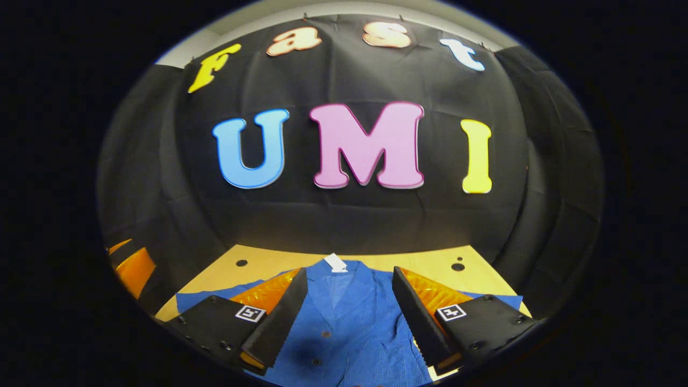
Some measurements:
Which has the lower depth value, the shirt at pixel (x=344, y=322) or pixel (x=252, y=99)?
The shirt at pixel (x=344, y=322)
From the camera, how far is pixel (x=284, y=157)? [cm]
55.1 cm
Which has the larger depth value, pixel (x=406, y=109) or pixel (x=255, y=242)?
Pixel (x=255, y=242)
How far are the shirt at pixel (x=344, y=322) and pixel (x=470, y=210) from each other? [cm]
64.6 cm
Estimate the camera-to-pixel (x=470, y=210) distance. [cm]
57.2 cm
